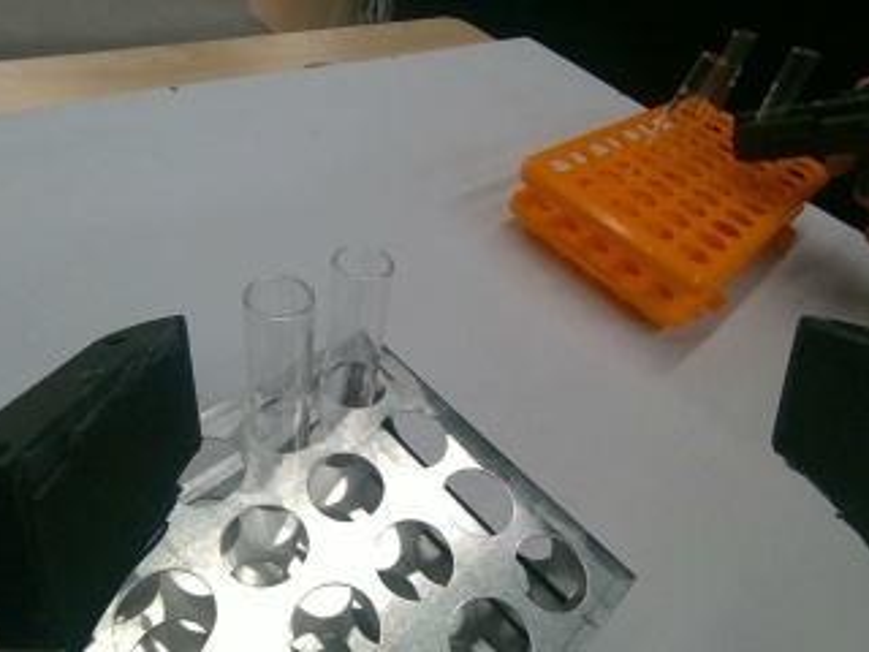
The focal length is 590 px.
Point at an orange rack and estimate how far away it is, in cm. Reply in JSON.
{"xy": [642, 202], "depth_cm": 34.7}
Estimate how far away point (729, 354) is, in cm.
33.5
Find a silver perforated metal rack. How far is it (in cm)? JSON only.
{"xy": [378, 539], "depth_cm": 13.6}
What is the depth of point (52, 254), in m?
0.270
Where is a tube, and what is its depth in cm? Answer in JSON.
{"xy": [278, 294], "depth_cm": 12.7}
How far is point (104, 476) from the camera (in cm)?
6.7
